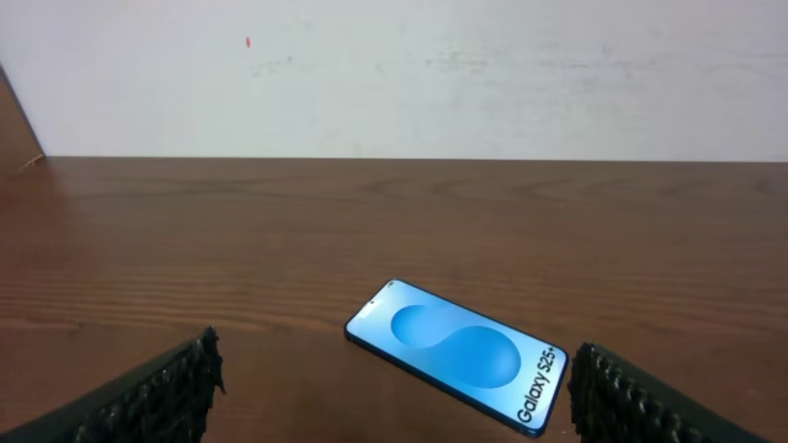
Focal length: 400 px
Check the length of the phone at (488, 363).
Around 15.5 centimeters.
